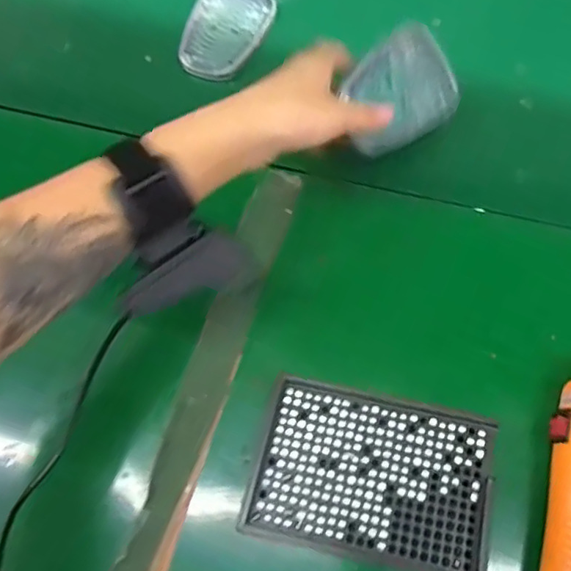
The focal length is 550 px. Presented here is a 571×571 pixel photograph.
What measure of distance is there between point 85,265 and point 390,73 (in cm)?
25.0

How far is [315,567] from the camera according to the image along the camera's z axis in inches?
26.18

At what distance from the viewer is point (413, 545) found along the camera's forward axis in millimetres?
309

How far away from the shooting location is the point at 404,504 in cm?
31.8

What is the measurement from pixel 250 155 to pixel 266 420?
0.157m

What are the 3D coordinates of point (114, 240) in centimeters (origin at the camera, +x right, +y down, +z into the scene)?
(-8.2, -2.4, 28.8)

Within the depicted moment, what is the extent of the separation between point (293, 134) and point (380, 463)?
0.200 meters

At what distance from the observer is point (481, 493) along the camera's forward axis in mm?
314

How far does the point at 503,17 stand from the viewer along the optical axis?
610 mm

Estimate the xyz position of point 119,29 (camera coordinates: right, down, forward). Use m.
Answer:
(-0.197, -0.318, 0.693)

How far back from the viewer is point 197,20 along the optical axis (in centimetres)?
49.2

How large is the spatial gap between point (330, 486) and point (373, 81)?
0.273 m

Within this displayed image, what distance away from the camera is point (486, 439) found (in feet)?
1.061

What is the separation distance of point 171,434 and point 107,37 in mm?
539

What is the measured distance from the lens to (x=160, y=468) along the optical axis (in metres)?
0.352

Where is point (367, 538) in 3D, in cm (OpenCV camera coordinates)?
(4.9, 14.1, 31.4)

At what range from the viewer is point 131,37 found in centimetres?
69.9
